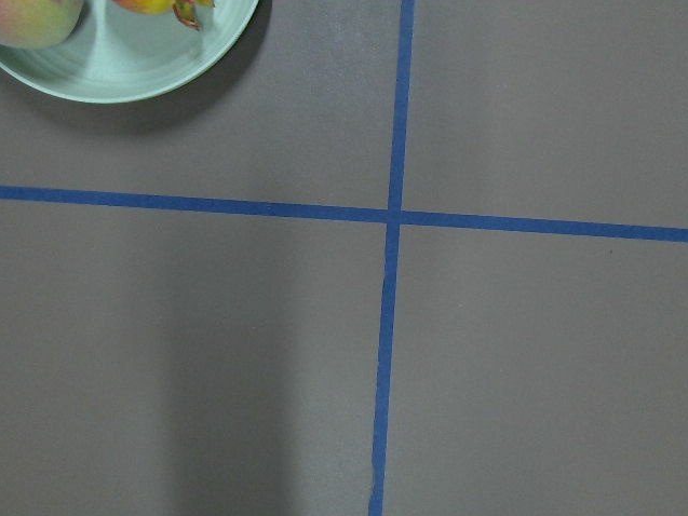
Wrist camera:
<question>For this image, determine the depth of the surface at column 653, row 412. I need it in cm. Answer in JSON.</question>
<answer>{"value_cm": 37.1}</answer>
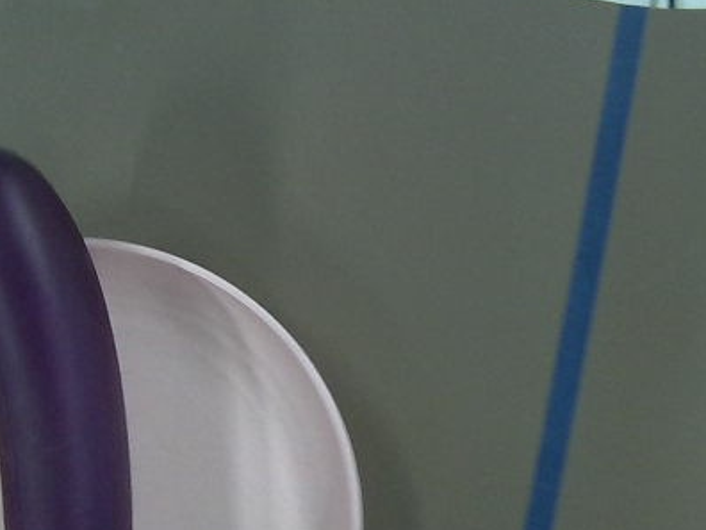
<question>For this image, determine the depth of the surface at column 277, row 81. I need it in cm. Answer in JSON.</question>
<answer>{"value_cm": 31.3}</answer>
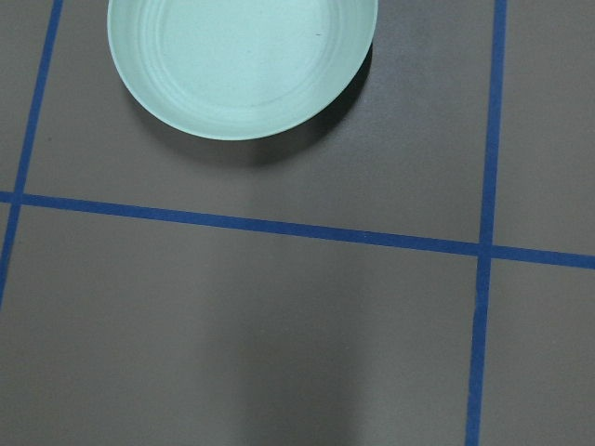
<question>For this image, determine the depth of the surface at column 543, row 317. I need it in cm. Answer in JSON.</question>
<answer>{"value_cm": 32.6}</answer>
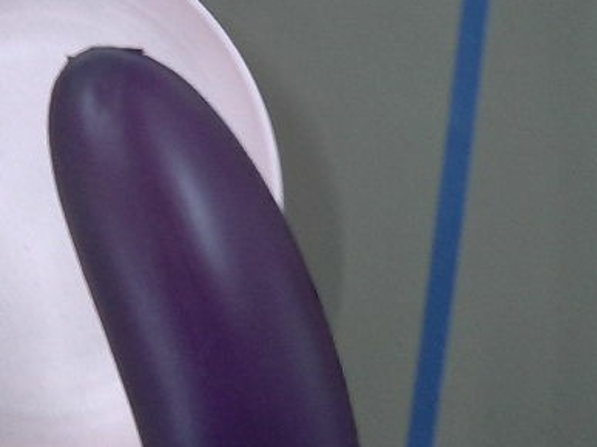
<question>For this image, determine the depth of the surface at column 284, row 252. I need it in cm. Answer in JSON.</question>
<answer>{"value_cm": 14.4}</answer>
